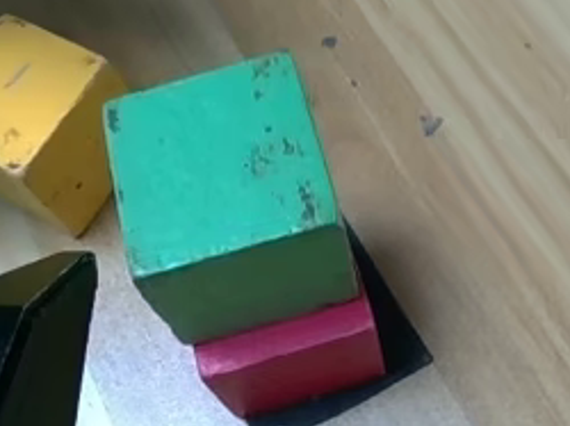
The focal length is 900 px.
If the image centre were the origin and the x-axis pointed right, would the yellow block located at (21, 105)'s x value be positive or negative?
negative

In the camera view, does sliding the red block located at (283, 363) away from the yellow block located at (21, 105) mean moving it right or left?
right

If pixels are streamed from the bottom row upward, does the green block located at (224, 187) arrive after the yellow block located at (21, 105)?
no

